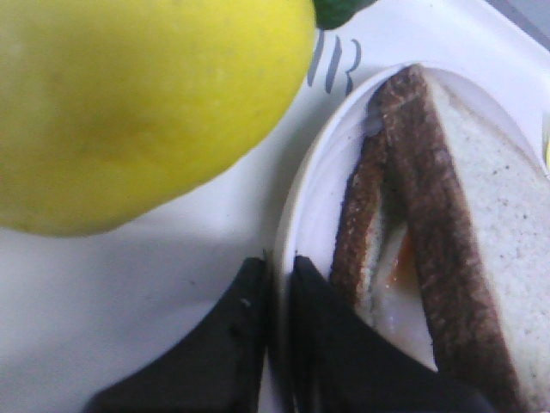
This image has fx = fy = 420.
- Work out how far the surface at (131, 338) is from the surface at (467, 77). Roughly is fine.
- roughly 16 cm
- Find the distance between the surface at (467, 77) and the camera. Roughly is fine.
- It's about 18 cm away.
- Estimate how far from the lens the surface at (302, 101) is. Roughly is fine.
- 17 cm.
- Now determine: the surface at (131, 338) or the surface at (457, 40), which is farther from the camera?
- Looks like the surface at (457, 40).
- Which object lies further away from the lens, the surface at (101, 43) or the surface at (370, 236)?
- Probably the surface at (370, 236).
- Length of the straight line joining the surface at (370, 236) and the surface at (519, 308)? Roughly is fine.
- The distance is about 5 cm.
- Along the viewing direction, how far away is the surface at (519, 308)? Roughly is fine.
- Roughly 13 cm.
